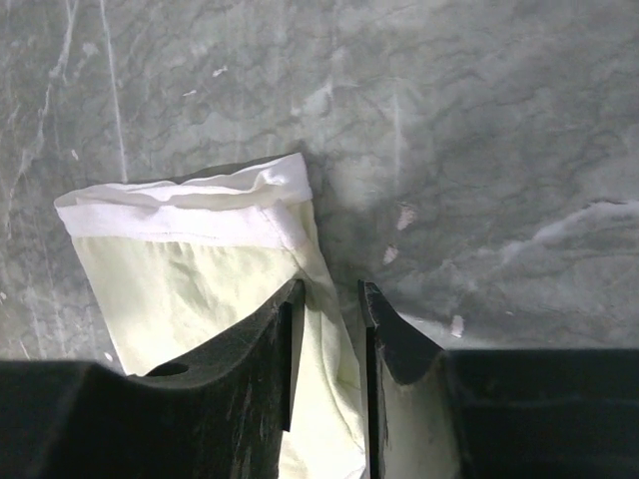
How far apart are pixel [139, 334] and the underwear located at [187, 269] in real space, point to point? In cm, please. about 6.7cm
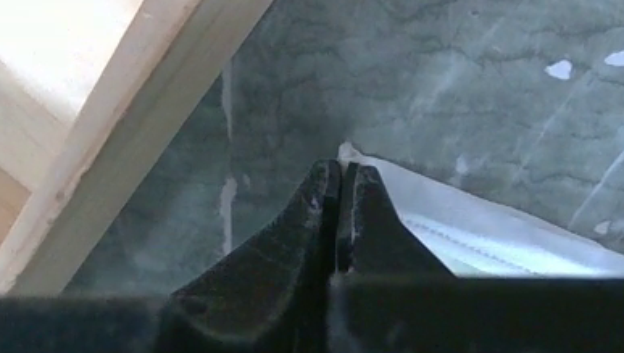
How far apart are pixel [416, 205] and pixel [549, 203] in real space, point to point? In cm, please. about 2.8cm
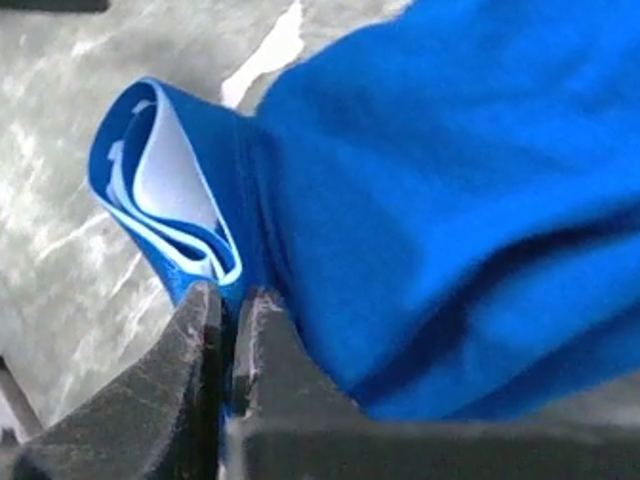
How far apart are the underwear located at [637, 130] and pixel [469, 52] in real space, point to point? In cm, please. about 3.8cm
